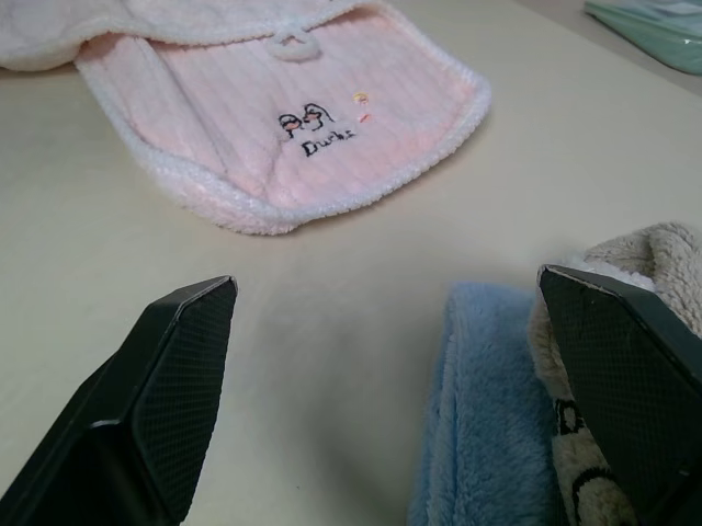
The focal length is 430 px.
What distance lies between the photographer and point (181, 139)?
0.703ft

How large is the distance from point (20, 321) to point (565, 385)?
17.7 centimetres

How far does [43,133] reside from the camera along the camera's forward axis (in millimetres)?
209

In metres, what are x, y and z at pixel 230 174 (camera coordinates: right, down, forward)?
(-0.055, -0.042, 0.208)

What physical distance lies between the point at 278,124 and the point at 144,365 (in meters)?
0.20

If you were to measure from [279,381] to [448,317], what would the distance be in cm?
6.9

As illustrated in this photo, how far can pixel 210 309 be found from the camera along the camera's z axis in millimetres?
85

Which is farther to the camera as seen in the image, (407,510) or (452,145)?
(452,145)

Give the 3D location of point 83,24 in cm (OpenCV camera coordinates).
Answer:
(-15.2, -13.9, 24.8)

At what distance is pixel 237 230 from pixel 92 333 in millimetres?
69

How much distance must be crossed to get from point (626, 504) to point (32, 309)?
186mm

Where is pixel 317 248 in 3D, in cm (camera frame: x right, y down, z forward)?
(-1.2, -0.6, 19.1)

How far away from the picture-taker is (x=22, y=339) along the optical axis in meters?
0.15

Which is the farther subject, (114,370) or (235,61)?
(235,61)

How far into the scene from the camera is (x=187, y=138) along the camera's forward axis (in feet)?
0.71

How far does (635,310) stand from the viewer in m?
0.07

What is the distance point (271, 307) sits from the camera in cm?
17.0

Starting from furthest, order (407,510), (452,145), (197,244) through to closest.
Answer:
(452,145)
(197,244)
(407,510)

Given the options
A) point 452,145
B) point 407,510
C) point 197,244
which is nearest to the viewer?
point 407,510

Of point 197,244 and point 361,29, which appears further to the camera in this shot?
point 361,29

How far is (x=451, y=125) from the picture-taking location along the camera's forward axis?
0.853ft

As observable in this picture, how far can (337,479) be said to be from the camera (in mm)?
132

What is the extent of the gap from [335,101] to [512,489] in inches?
8.76
